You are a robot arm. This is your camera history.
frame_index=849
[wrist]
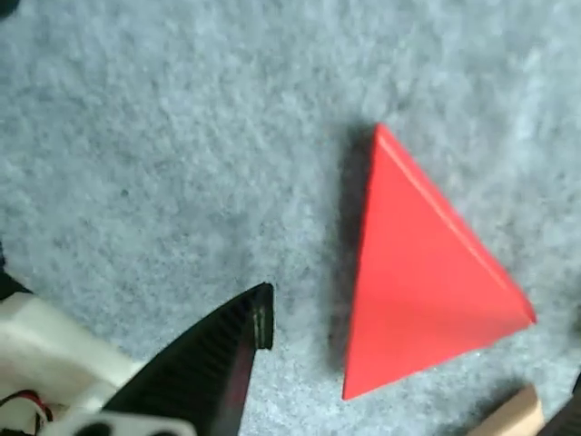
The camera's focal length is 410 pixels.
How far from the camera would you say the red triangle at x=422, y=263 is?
4 inches
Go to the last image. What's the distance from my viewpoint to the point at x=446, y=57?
3 inches
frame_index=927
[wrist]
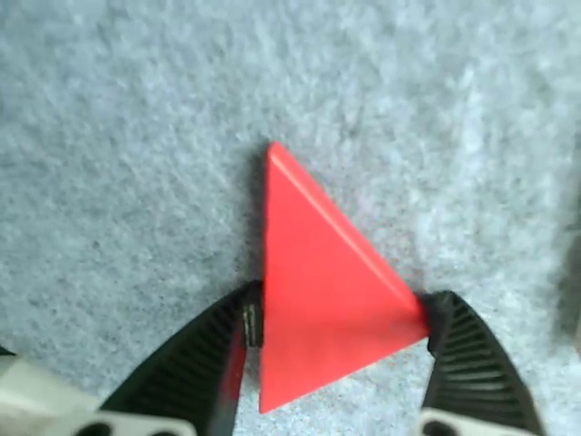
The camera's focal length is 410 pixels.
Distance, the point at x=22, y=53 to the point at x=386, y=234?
4 inches
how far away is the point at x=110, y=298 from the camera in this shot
5 inches
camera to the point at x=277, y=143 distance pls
4 inches
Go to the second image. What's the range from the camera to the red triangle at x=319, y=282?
4 inches
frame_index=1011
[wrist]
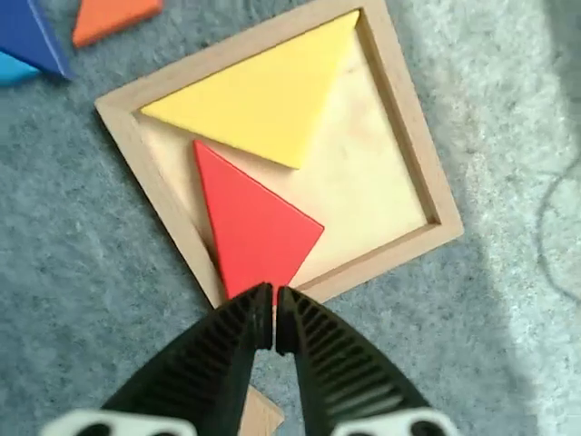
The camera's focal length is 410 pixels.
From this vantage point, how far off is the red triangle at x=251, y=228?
7 inches
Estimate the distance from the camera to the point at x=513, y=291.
9 inches
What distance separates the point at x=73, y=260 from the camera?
7 inches
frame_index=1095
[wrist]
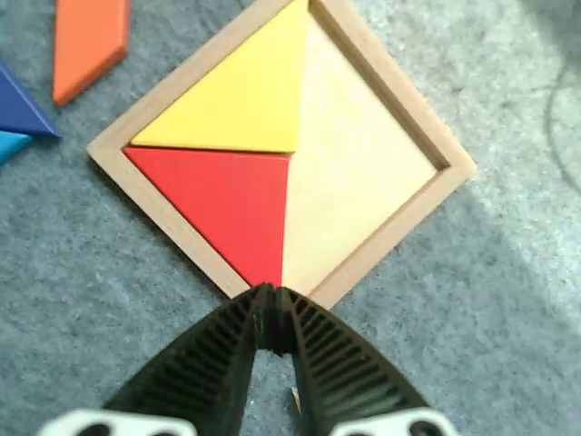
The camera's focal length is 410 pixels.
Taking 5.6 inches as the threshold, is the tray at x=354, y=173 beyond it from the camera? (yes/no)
Yes
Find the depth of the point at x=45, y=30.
7 inches
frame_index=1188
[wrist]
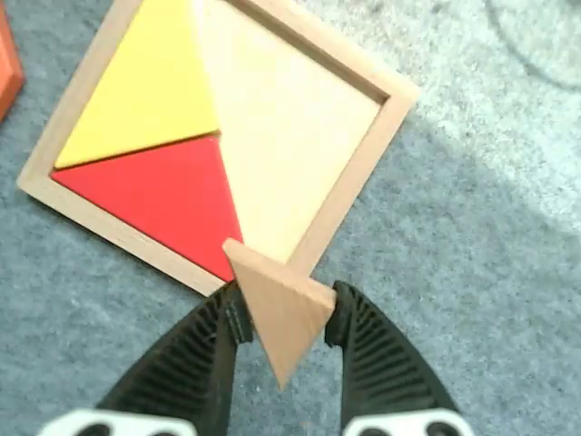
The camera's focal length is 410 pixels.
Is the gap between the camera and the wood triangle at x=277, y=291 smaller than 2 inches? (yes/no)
No
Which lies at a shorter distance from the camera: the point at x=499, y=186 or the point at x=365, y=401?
The point at x=365, y=401
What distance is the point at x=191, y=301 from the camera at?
7 inches
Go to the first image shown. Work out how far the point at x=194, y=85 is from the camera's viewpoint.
4 inches
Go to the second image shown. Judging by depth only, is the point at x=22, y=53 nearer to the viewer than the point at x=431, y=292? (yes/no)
Yes
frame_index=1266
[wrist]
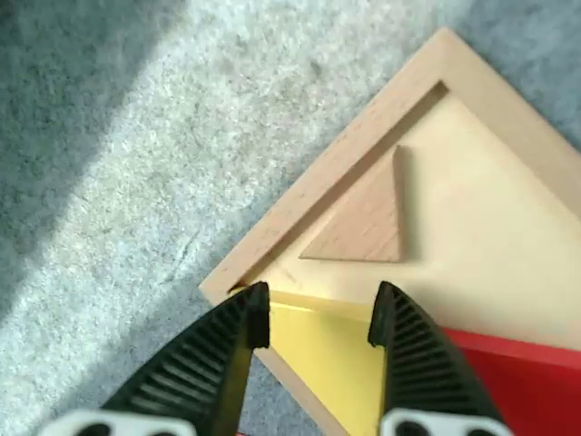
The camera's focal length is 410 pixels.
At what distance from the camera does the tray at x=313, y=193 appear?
5 inches
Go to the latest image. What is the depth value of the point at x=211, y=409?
3 inches
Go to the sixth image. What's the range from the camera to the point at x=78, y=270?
8 inches
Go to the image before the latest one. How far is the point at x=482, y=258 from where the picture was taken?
7 inches
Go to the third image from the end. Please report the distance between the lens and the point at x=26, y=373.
7 inches
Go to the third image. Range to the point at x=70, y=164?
7 inches
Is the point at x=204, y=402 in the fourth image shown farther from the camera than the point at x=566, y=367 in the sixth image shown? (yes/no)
No
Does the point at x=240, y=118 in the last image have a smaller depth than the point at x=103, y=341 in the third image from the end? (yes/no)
Yes
